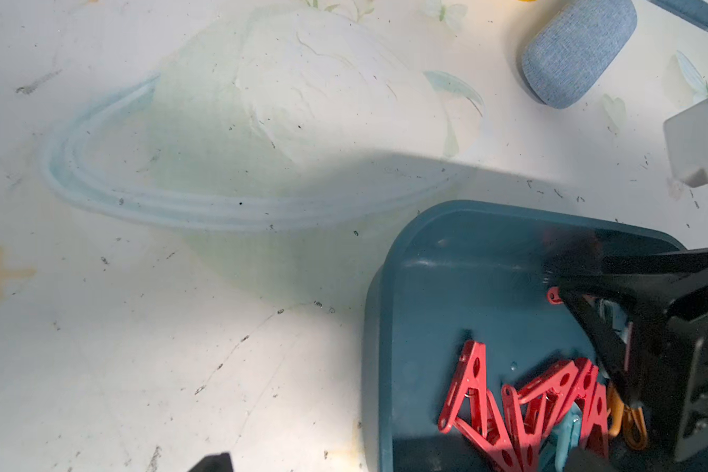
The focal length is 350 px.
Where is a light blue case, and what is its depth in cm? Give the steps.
Location: (572, 51)
Edges: (555, 16), (606, 67)
Size in pixels = sqrt((606 - 555)**2 + (67 - 16)**2) = 72 px
True size ~ 5.9 cm
Distance from the camera = focal length * true size / size in pixels = 350 * 5.9 / 72 = 28.7 cm
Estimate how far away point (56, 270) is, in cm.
16.7
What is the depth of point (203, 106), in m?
0.206
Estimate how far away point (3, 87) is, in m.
0.172
